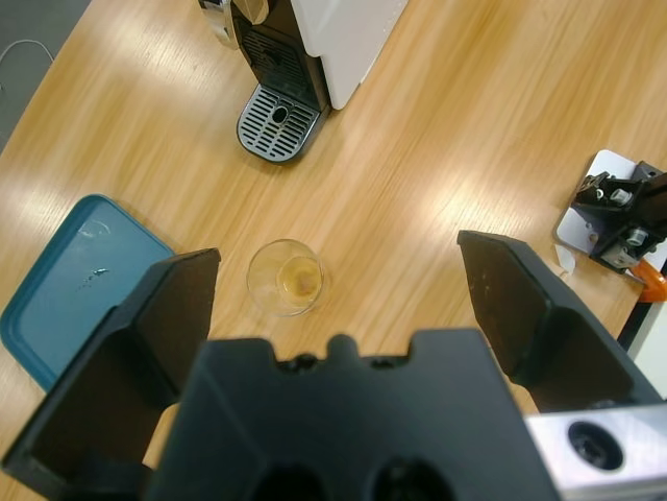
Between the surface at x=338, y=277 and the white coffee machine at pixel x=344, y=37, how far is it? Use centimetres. Roughly 23.4 centimetres in a straight line.
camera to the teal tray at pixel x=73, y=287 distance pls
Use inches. 15.4 inches from the camera.
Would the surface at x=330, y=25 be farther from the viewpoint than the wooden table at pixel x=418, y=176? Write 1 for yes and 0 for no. 0
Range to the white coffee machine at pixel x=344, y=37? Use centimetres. Looks like 28.3 centimetres.
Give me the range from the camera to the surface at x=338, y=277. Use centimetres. I'd estimate 35.7 centimetres.
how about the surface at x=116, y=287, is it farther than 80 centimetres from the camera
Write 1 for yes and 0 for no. 0
